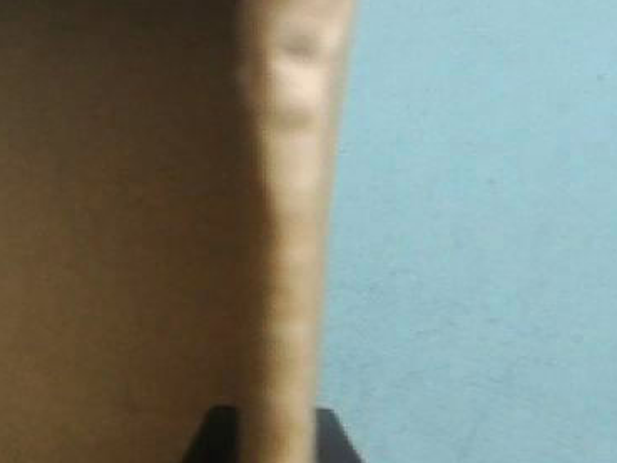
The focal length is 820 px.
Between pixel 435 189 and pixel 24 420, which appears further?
pixel 435 189

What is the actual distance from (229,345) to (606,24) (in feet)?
1.218

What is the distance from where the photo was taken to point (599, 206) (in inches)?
16.46

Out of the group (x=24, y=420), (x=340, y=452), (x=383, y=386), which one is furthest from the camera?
(x=383, y=386)

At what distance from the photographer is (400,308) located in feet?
1.267

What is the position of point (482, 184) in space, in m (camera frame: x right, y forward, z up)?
(0.085, 0.412, 0.023)

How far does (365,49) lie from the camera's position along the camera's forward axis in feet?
1.390

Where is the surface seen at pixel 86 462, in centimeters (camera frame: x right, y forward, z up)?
(-3.9, 14.3, -4.1)

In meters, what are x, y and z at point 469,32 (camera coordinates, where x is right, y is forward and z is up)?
(0.082, 0.436, 0.103)

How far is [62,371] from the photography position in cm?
14.3

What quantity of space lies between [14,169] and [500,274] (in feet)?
0.972

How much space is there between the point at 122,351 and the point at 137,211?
0.082 ft

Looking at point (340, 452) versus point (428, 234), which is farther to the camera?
point (428, 234)

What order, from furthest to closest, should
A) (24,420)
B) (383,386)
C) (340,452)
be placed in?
(383,386)
(24,420)
(340,452)

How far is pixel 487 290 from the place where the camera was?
0.396 m

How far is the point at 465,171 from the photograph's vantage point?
1.353 feet

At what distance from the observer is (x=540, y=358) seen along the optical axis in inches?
15.36

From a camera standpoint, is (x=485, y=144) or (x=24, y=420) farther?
(x=485, y=144)

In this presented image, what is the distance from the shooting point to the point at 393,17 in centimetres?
43.2

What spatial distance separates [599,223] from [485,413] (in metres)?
0.113

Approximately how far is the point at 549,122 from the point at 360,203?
0.109 meters

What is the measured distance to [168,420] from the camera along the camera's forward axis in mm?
145
